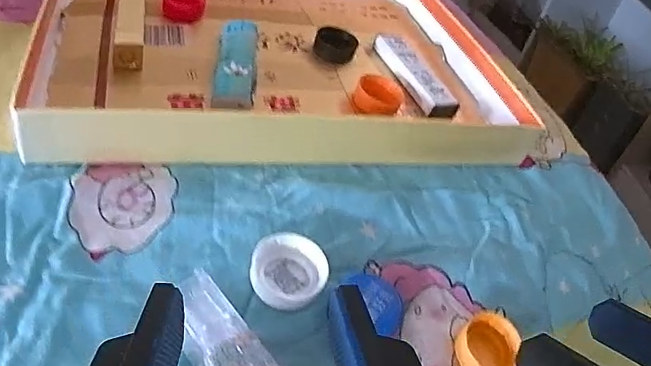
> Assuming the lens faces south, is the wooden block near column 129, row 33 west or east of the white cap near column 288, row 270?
east
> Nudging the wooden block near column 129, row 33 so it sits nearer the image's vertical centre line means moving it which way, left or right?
right
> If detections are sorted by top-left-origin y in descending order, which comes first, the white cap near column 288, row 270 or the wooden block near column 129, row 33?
the white cap
